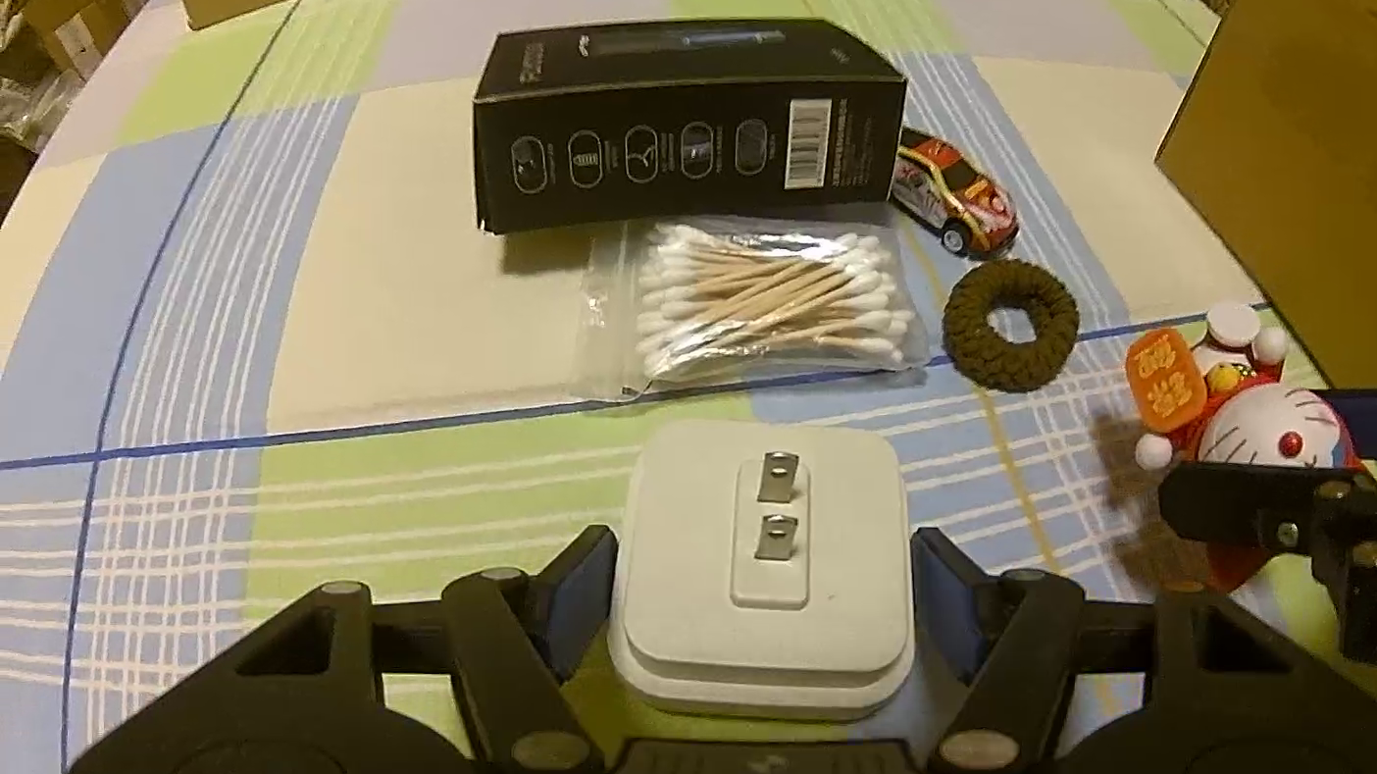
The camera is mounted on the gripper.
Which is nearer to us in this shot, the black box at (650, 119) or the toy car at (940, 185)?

The nearer one is the black box.

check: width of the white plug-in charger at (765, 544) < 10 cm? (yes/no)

yes

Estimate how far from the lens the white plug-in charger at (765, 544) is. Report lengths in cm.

Close to 13.5 cm.

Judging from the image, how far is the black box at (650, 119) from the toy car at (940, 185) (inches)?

~4.2 in

